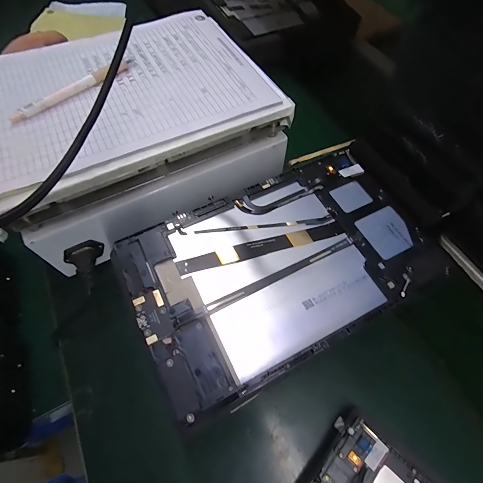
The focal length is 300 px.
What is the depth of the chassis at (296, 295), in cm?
24.3
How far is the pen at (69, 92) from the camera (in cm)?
30.6
